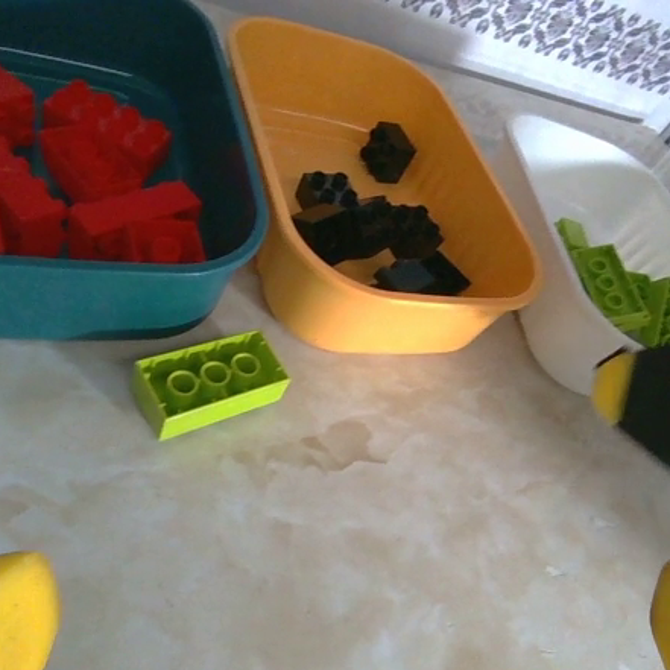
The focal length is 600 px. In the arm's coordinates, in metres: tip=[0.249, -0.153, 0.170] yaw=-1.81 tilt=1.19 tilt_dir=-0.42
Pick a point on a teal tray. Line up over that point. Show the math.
Teal tray: at (58, 297)
Where the gripper would land: below the image
Offset right in the image ≈ -0.079 m
Offset up in the image ≈ 0.136 m
Image right, in the arm's axes = (cos(yaw), sin(yaw)) = (cos(-1.81), sin(-1.81)) = (-0.237, -0.972)
Image up, in the arm's axes = (-sin(yaw), cos(yaw)) = (0.972, -0.237)
Move = offset right × image right + offset up × image up = -0.079 × (-0.237, -0.972) + 0.136 × (0.972, -0.237) = (0.151, 0.045) m
Target = tip + move = (0.249, -0.153) + (0.151, 0.045) = (0.400, -0.108) m
Distance to move = √(0.151² + 0.045²) = 0.158 m
Lined up to begin with (within 0.02 m)? 0.158 ≥ 0.02, so no
